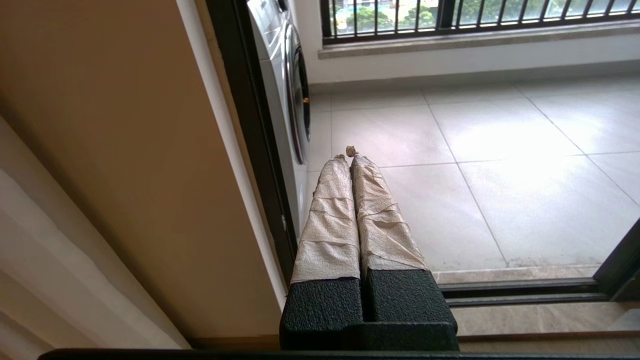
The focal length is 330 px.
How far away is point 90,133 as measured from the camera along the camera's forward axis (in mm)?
492

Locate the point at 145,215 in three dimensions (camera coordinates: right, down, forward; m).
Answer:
(-0.332, 0.054, 0.616)

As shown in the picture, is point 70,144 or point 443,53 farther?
point 443,53

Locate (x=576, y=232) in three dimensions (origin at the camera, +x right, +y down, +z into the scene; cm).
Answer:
(100.0, 17.7, 123.9)

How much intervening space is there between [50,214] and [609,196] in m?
1.86

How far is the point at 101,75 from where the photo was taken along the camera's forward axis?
16.89 inches

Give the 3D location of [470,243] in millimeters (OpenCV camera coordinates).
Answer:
(583, 218, 1245)

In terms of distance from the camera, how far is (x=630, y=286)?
37.26 inches

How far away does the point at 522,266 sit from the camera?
1159mm

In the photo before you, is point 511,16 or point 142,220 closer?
point 142,220

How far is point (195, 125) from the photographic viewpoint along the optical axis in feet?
1.57

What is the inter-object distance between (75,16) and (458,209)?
1.37 metres

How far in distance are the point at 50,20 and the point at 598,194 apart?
1832mm

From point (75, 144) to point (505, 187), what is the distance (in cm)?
155.2

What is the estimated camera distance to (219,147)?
504 millimetres

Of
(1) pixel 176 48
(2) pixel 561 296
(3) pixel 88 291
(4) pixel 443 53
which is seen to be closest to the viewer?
(1) pixel 176 48

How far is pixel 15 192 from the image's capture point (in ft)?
1.45

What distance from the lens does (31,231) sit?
0.47 m

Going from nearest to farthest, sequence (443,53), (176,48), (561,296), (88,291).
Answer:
(176,48) → (88,291) → (561,296) → (443,53)

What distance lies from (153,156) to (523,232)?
132.7cm

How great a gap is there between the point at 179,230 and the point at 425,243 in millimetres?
924

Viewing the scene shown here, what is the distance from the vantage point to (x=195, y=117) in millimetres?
469

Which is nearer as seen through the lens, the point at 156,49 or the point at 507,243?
the point at 156,49
